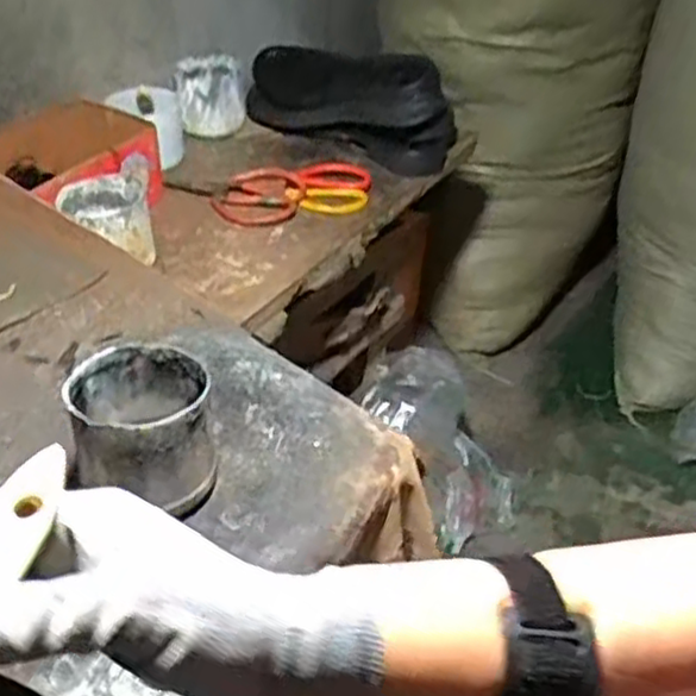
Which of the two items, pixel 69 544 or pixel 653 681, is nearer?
pixel 69 544

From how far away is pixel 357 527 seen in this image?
1.798 feet

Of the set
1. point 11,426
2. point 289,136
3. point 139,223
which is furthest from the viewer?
point 289,136

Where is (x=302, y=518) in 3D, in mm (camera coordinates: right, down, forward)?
(-30, 112, 541)

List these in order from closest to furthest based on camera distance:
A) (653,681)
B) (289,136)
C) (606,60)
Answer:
(653,681) → (289,136) → (606,60)

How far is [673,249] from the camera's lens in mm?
1415

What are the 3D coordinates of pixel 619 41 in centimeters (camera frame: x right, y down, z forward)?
(42.9, -48.5, 135.1)

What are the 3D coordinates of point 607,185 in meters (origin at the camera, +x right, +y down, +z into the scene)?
(0.481, -0.302, 1.574)

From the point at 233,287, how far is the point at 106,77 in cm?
45.6

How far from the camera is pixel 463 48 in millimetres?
1439

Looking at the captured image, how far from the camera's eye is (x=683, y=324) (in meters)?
1.509

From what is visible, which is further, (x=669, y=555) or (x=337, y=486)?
(x=337, y=486)

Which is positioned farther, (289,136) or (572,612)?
(289,136)

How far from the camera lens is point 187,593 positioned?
10.97 inches

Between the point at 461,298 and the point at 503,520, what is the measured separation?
0.501 meters

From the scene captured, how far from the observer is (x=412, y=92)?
3.410ft

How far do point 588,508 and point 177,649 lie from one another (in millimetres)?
1120

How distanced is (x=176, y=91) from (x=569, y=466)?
88.1 cm

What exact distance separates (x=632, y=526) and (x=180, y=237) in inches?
32.95

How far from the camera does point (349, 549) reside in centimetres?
53.8

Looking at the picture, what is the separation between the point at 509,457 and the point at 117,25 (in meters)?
0.904

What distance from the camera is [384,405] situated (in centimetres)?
119.6

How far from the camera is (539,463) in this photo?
143.1 cm
